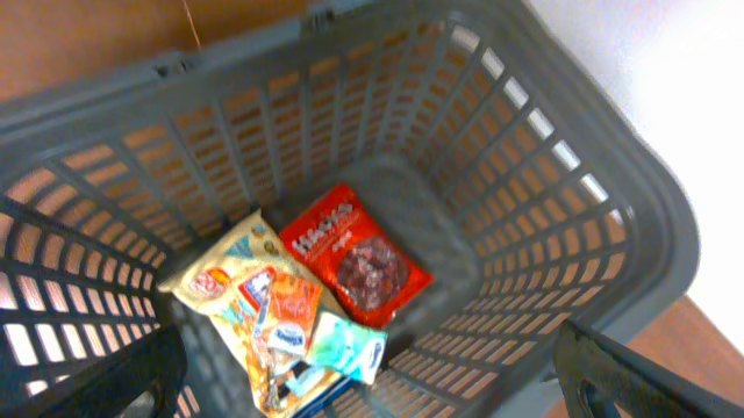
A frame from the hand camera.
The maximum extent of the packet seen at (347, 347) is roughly 7.2 cm.
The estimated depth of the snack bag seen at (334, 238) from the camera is 44.3 cm.
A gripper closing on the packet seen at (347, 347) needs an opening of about 4.7 cm.
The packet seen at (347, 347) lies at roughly 37.4 cm from the camera.
